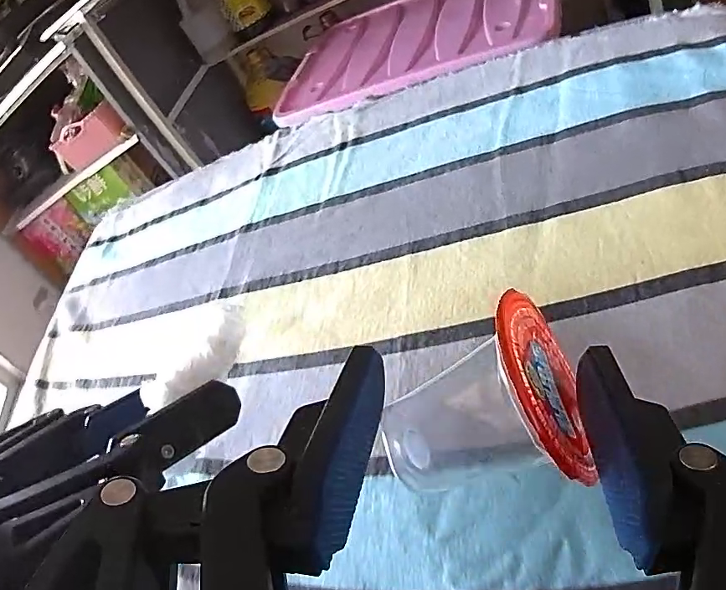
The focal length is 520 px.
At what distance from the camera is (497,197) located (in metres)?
0.227

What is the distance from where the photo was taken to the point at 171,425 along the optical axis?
163mm

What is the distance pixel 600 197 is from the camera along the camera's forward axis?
197mm

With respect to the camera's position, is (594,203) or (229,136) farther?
(229,136)

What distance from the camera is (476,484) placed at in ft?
0.521

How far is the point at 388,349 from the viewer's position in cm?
21.1

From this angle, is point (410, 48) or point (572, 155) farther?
point (410, 48)

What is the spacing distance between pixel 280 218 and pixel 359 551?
20.2 centimetres

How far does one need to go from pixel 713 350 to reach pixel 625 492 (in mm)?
95

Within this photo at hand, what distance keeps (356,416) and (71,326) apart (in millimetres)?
385

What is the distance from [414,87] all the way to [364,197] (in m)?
0.095

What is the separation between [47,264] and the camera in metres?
1.402

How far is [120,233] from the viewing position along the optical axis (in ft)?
1.447

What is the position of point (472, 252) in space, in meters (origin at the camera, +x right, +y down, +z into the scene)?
(0.047, -0.018, 0.217)

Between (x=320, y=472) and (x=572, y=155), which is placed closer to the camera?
(x=320, y=472)

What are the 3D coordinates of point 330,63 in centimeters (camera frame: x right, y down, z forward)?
(-7.6, -43.5, 91.5)

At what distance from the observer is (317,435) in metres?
0.089

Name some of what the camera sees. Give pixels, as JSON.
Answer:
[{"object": "cup", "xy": [480, 424]}]
